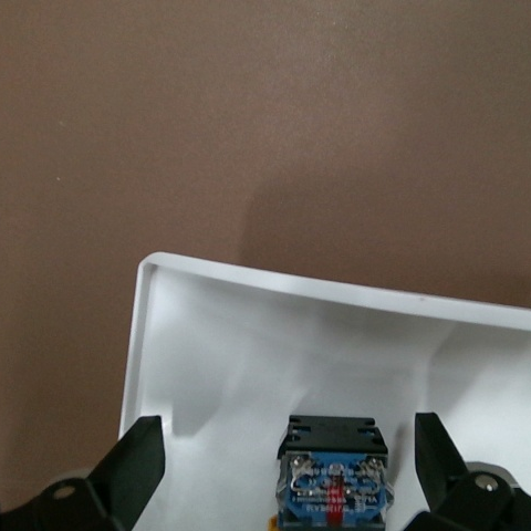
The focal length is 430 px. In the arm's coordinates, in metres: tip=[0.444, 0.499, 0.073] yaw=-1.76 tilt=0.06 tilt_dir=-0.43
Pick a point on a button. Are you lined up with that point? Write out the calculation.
Button: at (334, 470)
Where the gripper would land: (289, 423)
Error right in the picture ≈ 0.016 m
Error up in the picture ≈ -0.002 m
Picture right, in the arm's axes = (cos(yaw), sin(yaw)) = (cos(-1.76), sin(-1.76)) = (-0.188, -0.982)
Picture up, in the arm's axes = (-sin(yaw), cos(yaw)) = (0.982, -0.188)
Move = error right × picture right + error up × picture up = 0.016 × (-0.188, -0.982) + (-0.002) × (0.982, -0.188) = (-0.005, -0.015) m
Target = tip + move = (0.444, 0.499) + (-0.005, -0.015) = (0.439, 0.484) m
Length of the move = √((-0.005)² + (-0.015)²) = 0.016 m
Lined up (within 0.02 m)? 0.016 < 0.02, so yes
